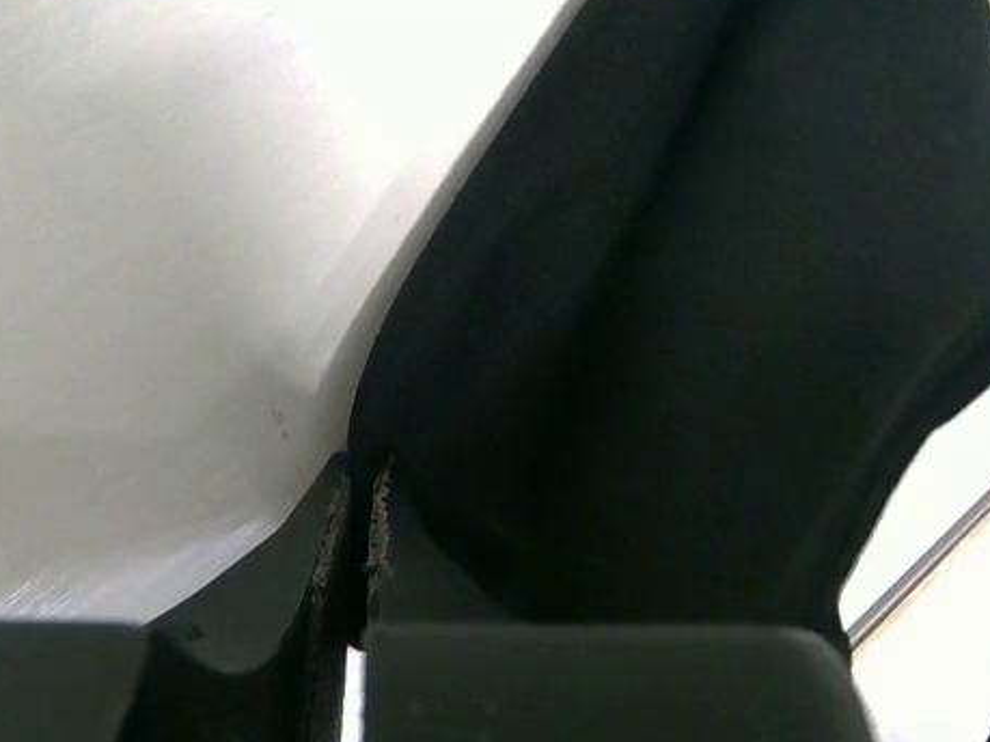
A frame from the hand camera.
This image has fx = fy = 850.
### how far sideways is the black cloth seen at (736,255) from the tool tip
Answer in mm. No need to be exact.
Around 72 mm to the right.

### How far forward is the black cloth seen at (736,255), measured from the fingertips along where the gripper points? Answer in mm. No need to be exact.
About 42 mm, forward only.

